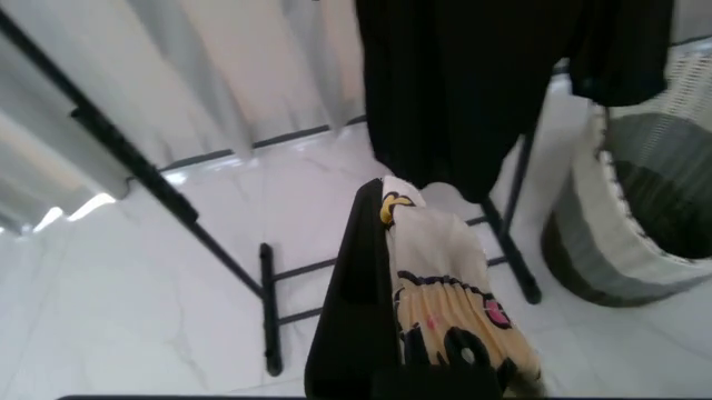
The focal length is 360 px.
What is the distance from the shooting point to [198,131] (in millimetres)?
1402

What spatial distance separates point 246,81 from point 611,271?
3.931ft

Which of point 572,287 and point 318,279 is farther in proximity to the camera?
point 318,279

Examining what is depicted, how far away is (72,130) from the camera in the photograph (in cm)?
126.0

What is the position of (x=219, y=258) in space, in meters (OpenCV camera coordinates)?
(-0.301, 0.127, 0.812)

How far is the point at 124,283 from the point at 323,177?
765mm

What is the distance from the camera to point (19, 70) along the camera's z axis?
42.81 inches

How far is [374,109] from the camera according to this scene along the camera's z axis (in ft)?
2.326

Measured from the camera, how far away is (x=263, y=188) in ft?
4.439

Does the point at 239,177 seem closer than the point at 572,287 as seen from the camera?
No

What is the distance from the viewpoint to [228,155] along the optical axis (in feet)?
4.795

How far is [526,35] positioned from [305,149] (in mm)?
1077

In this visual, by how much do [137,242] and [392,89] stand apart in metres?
1.139

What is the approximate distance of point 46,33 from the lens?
104.5 centimetres

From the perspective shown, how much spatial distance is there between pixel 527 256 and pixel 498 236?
9.3 centimetres

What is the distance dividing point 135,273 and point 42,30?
0.780 m

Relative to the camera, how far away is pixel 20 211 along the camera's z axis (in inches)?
55.02

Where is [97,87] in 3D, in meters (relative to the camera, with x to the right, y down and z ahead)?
(-0.855, -0.383, 1.197)

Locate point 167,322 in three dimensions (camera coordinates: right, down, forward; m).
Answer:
(-0.568, 0.369, 1.097)

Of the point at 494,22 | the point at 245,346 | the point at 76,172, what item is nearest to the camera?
the point at 494,22

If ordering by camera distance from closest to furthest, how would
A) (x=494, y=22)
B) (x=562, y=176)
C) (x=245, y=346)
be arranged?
1. (x=494, y=22)
2. (x=245, y=346)
3. (x=562, y=176)

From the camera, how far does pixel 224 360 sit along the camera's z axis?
39.28 inches
